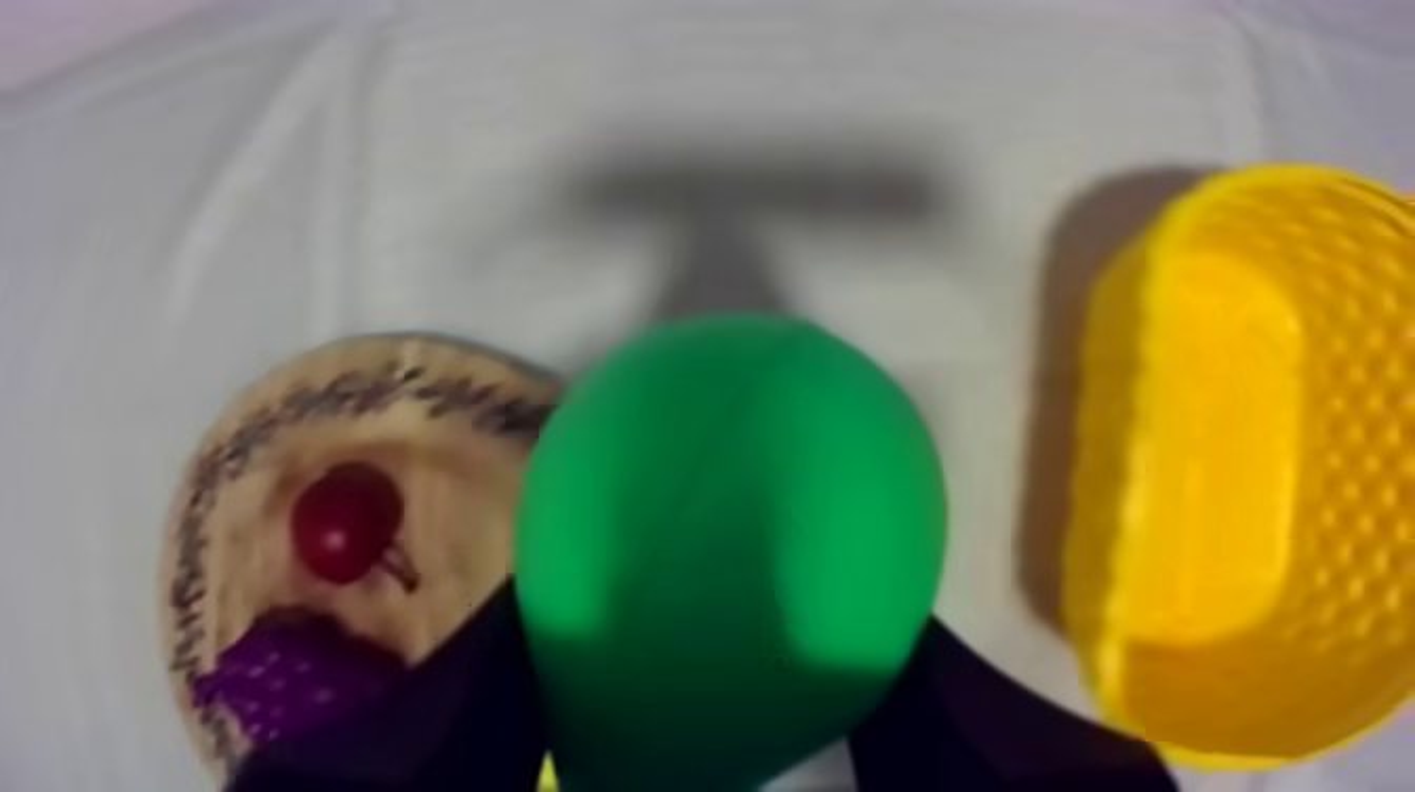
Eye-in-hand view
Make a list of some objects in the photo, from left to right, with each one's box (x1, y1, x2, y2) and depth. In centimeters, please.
- round wooden plate: [160, 335, 558, 773]; 34.7 cm
- purple toy grapes: [194, 609, 406, 746]; 31.4 cm
- red toy cherry: [291, 463, 417, 592]; 30.5 cm
- yellow plastic basket: [1063, 166, 1415, 769]; 33.9 cm

